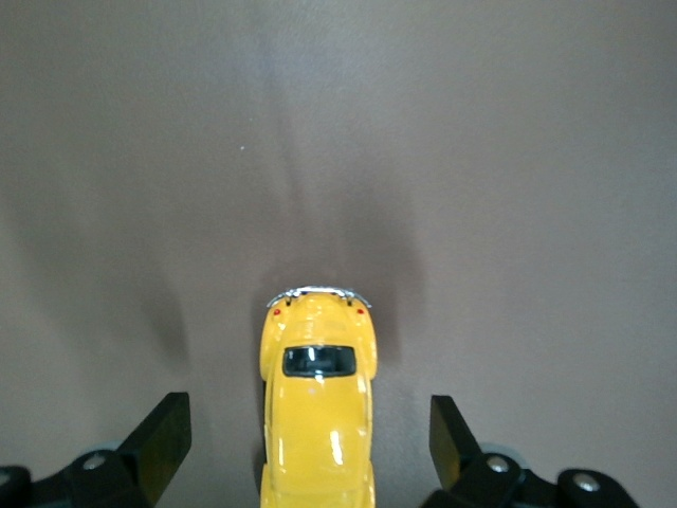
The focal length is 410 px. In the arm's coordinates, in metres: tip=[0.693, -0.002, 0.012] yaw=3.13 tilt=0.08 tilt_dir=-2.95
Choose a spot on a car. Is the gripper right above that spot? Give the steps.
Car: pixel (316, 407)
Where the gripper would land: (314, 404)
Error right in the picture ≈ 0.001 m
Error up in the picture ≈ 0.009 m
Picture right, in the arm's axes = (cos(yaw), sin(yaw)) = (cos(3.13), sin(3.13)) = (-1.000, 0.012)
Picture up, in the arm's axes = (-sin(yaw), cos(yaw)) = (-0.012, -1.000)
Move = error right × picture right + error up × picture up = 0.001 × (-1.000, 0.012) + 0.009 × (-0.012, -1.000) = (-0.001, -0.009) m
Goal = tip + move = (0.693, -0.002) + (-0.001, -0.009) = (0.692, -0.011) m
Length of the move = √((-0.001)² + (-0.009)²) = 0.009 m
Lined up (within 0.02 m)? 0.009 < 0.02, so yes
